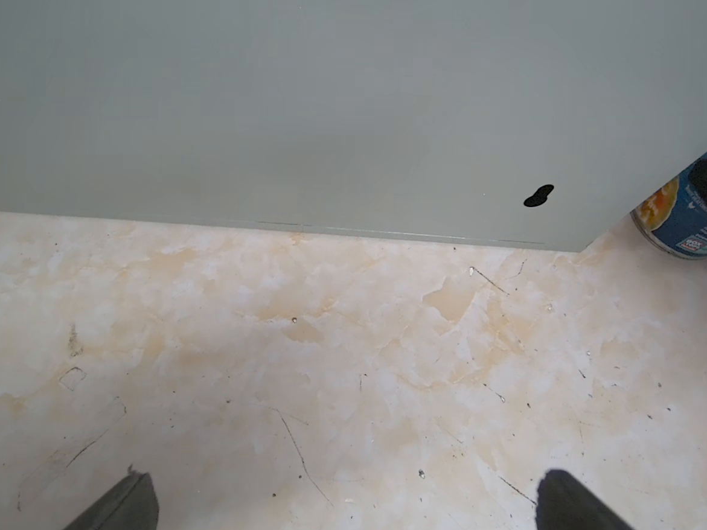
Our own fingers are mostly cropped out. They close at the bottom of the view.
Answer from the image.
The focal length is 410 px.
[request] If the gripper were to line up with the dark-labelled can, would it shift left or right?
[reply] Right
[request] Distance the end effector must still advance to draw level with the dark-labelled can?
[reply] 23.5 cm
